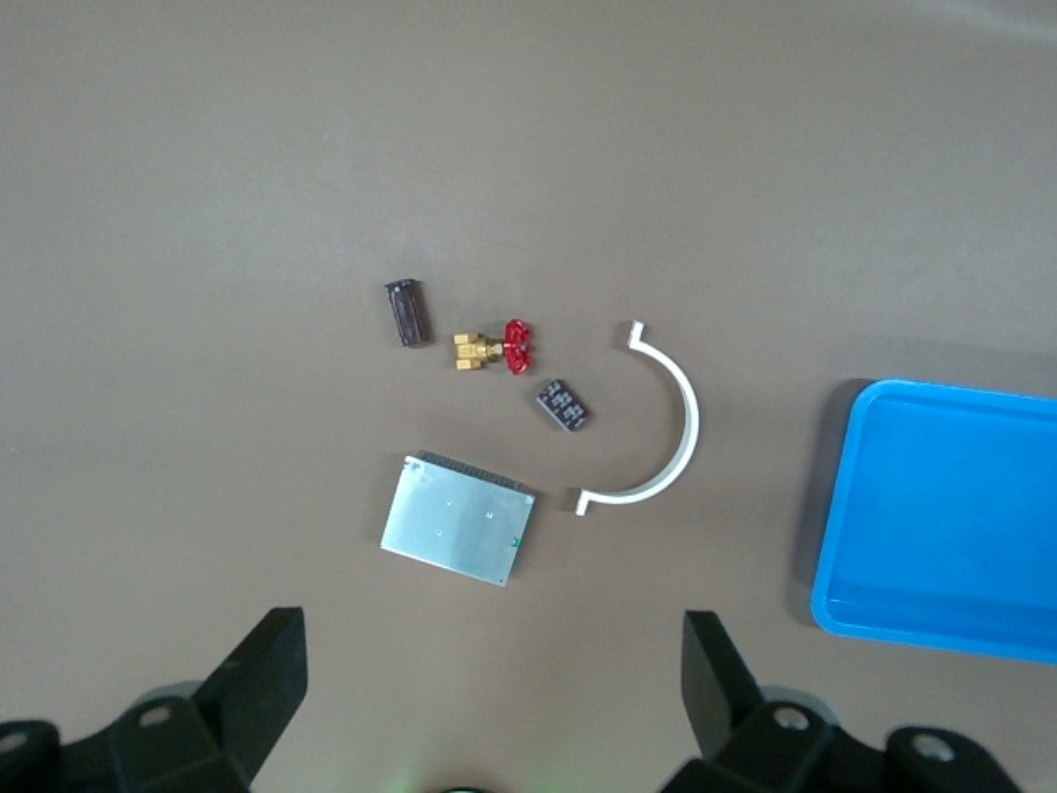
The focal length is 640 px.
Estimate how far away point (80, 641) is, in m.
0.69
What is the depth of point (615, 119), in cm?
60.1
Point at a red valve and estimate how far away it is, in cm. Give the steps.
Pixel: (519, 334)
Endpoints: (517, 319), (517, 374)
Size in pixels = 374 − 319 = 55 px
Actual size ≈ 5.1 cm
Distance from the camera = focal length × actual size ÷ size in pixels = 640 × 5.1 ÷ 55 = 59.3 cm
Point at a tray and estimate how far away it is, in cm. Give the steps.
Pixel: (937, 557)
Endpoints: (932, 647), (966, 388)
Size in pixels = √((966 − 932)² + (647 − 388)²) = 261 px
Actual size ≈ 26.3 cm
Distance from the camera = focal length × actual size ÷ size in pixels = 640 × 26.3 ÷ 261 = 64.5 cm
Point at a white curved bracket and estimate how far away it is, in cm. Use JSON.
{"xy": [691, 428], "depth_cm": 62.2}
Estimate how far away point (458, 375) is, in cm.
64.1
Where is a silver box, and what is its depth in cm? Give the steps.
Pixel: (456, 516)
Endpoints: (394, 497), (520, 537)
Size in pixels = √((520 − 394)² + (537 − 497)²) = 132 px
Actual size ≈ 12.8 cm
Distance from the camera = focal length × actual size ÷ size in pixels = 640 × 12.8 ÷ 132 = 62.1 cm
